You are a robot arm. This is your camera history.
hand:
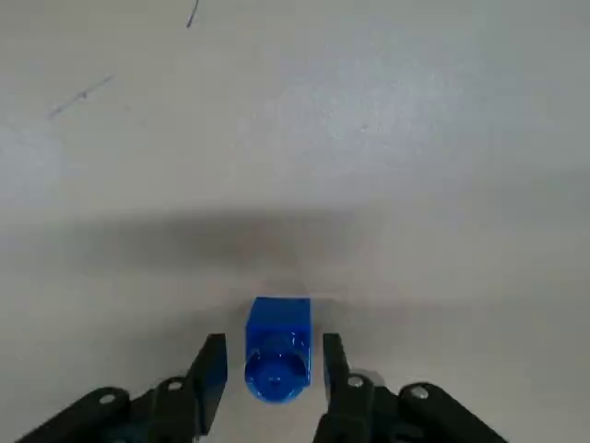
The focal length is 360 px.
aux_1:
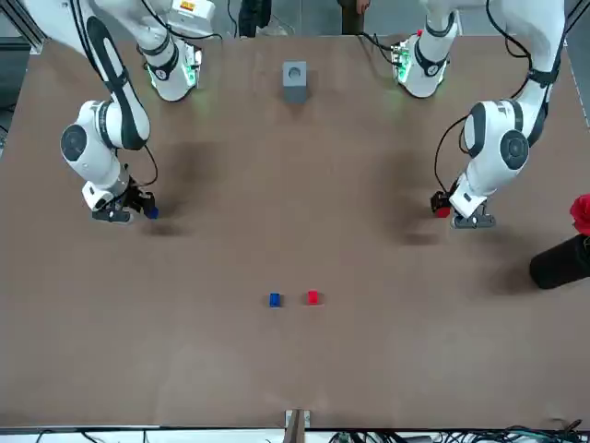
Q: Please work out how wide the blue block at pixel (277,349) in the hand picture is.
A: 0.029 meters or so.
